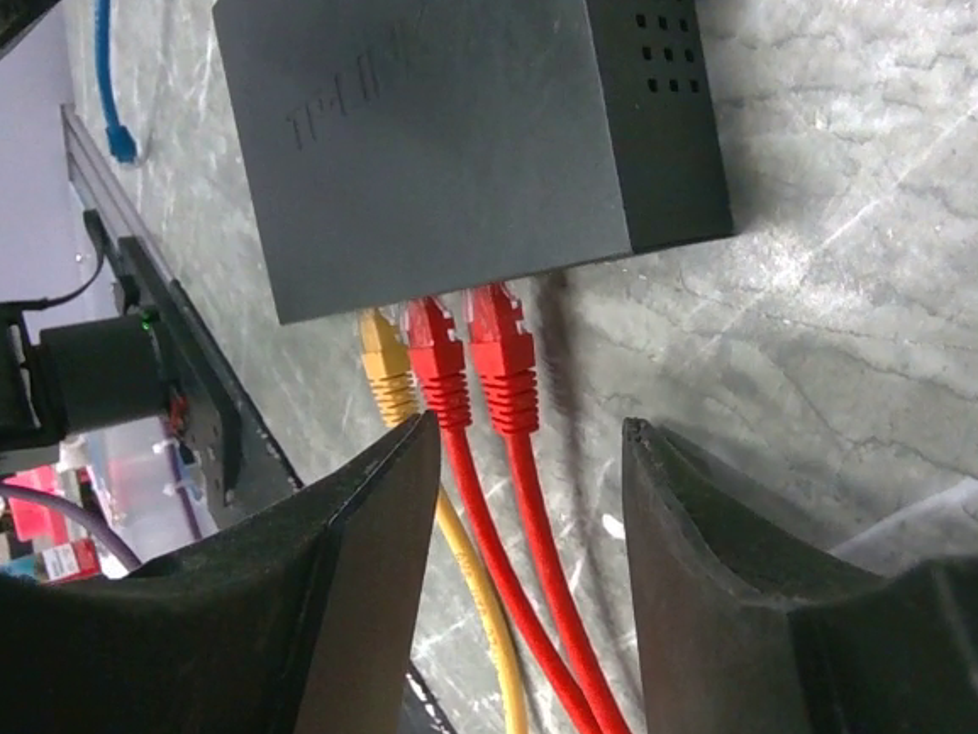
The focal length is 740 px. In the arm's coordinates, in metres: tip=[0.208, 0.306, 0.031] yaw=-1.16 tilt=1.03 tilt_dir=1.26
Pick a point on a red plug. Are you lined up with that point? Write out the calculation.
Red plug: pixel (504, 355)
Spot straight below the gripper: (599, 409)
Offset right in the image ≈ -0.012 m
Offset up in the image ≈ 0.013 m
Image right, in the arm's axes = (cos(yaw), sin(yaw)) = (cos(-1.16), sin(-1.16)) = (0.399, -0.917)
Image up, in the arm's axes = (-sin(yaw), cos(yaw)) = (0.917, 0.399)
Move = offset right × image right + offset up × image up = -0.012 × (0.399, -0.917) + 0.013 × (0.917, 0.399) = (0.007, 0.016) m
Target = tip + move = (0.208, 0.306) + (0.007, 0.016) = (0.215, 0.322) m
Distance to move = √(0.007² + 0.016²) = 0.017 m
Lined up (within 0.02 m)? 0.017 < 0.02, so yes
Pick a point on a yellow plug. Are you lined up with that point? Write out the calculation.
Yellow plug: pixel (385, 351)
Spot straight below the gripper: (599, 409)
Offset right in the image ≈ -0.067 m
Offset up in the image ≈ 0.001 m
Image right, in the arm's axes = (cos(yaw), sin(yaw)) = (cos(-1.16), sin(-1.16)) = (0.399, -0.917)
Image up, in the arm's axes = (-sin(yaw), cos(yaw)) = (0.917, 0.399)
Move = offset right × image right + offset up × image up = -0.067 × (0.399, -0.917) + 0.001 × (0.917, 0.399) = (-0.026, 0.062) m
Target = tip + move = (0.208, 0.306) + (-0.026, 0.062) = (0.182, 0.368) m
Distance to move = √((-0.026)² + 0.062²) = 0.067 m
Lined up (within 0.02 m)? 0.067 ≥ 0.02, so no
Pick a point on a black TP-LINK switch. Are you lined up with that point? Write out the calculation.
Black TP-LINK switch: pixel (470, 72)
Spot straight below the gripper: (599, 409)
Offset right in the image ≈ -0.005 m
Offset up in the image ≈ 0.069 m
Image right, in the arm's axes = (cos(yaw), sin(yaw)) = (cos(-1.16), sin(-1.16)) = (0.399, -0.917)
Image up, in the arm's axes = (-sin(yaw), cos(yaw)) = (0.917, 0.399)
Move = offset right × image right + offset up × image up = -0.005 × (0.399, -0.917) + 0.069 × (0.917, 0.399) = (0.061, 0.032) m
Target = tip + move = (0.208, 0.306) + (0.061, 0.032) = (0.269, 0.338) m
Distance to move = √(0.061² + 0.032²) = 0.069 m
Lined up (within 0.02 m)? 0.069 ≥ 0.02, so no
